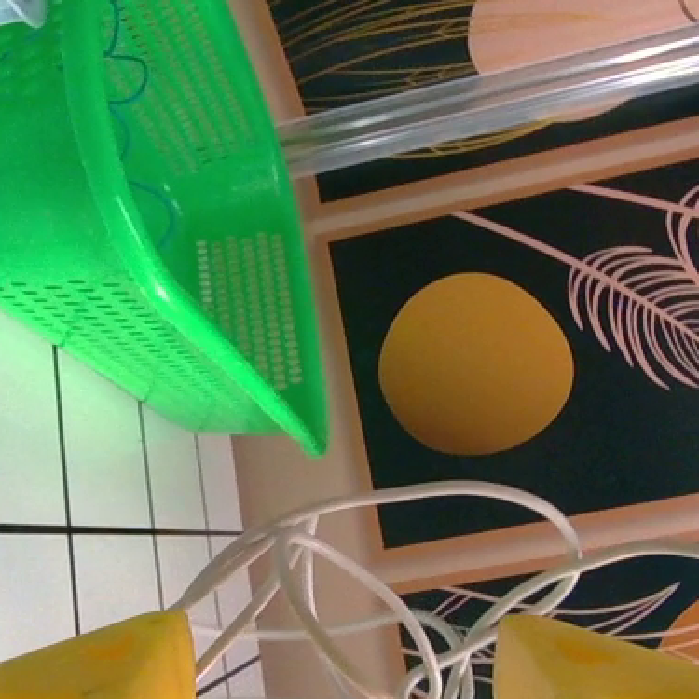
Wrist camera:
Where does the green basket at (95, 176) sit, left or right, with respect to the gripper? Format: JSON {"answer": "left"}
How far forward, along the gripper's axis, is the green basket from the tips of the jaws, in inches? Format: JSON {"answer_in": 6.1}
